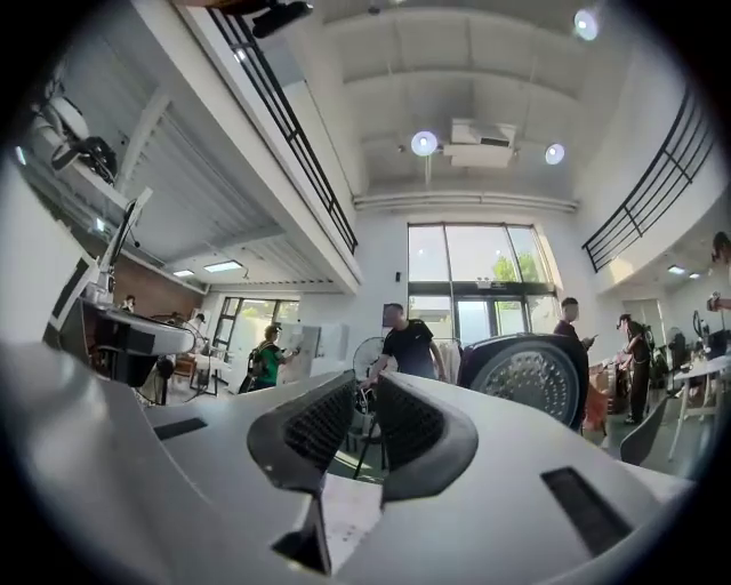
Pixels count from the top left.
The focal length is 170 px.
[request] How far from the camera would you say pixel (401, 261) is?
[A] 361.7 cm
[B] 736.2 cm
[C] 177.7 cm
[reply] [A] 361.7 cm
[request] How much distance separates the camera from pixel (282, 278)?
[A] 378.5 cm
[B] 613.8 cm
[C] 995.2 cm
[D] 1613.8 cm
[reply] [A] 378.5 cm
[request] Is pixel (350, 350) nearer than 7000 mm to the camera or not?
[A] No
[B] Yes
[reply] [B] Yes
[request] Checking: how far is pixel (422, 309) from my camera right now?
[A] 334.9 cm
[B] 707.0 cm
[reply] [A] 334.9 cm
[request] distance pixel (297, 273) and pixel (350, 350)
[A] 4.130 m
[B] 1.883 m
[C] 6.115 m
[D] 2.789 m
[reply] [B] 1.883 m
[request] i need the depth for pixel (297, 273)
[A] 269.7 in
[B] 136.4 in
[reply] [B] 136.4 in
